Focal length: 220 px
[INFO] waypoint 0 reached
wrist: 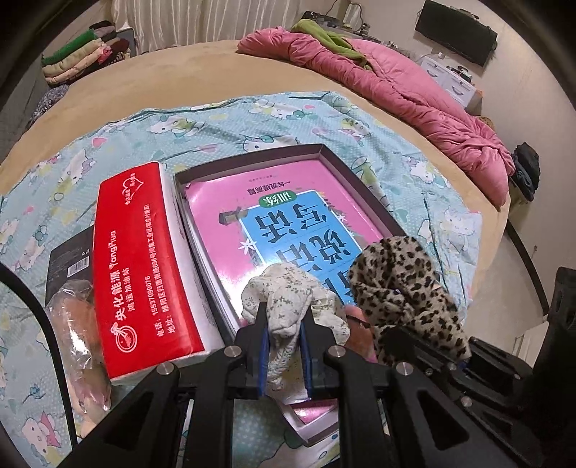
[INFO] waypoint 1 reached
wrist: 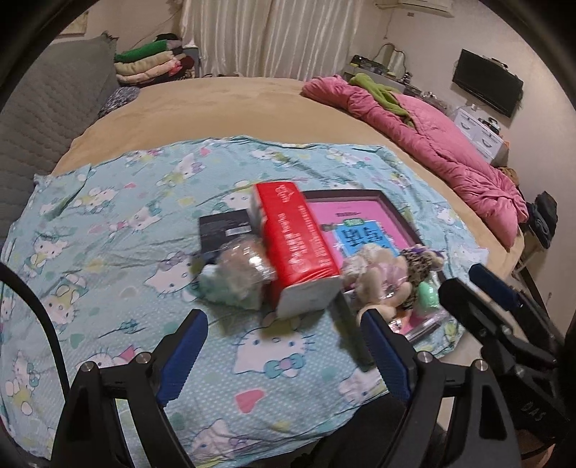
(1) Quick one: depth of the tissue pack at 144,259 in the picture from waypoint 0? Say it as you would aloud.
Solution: Twelve centimetres
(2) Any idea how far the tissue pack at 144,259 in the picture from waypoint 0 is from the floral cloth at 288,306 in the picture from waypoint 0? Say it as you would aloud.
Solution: Ten centimetres
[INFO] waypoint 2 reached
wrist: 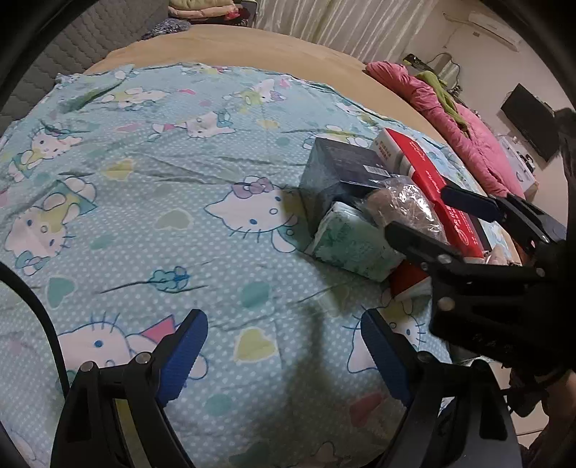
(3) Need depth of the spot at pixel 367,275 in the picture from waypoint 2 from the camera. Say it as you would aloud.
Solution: Nineteen centimetres
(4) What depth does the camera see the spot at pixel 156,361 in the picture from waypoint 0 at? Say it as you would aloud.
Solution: Nine centimetres
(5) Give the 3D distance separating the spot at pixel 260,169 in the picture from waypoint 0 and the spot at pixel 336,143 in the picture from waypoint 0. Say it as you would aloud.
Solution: Seventeen centimetres
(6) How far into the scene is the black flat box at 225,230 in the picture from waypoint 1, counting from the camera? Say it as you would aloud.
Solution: Twenty-eight centimetres
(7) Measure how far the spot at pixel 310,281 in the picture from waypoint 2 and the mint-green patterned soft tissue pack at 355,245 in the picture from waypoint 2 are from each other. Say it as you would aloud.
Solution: Five centimetres
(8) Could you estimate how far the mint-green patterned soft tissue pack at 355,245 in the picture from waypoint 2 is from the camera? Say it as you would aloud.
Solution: Seventeen centimetres
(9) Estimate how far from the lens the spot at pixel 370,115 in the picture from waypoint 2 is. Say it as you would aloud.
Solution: Forty-five centimetres
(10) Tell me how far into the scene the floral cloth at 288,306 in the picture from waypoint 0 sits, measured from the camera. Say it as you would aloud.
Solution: Ten centimetres
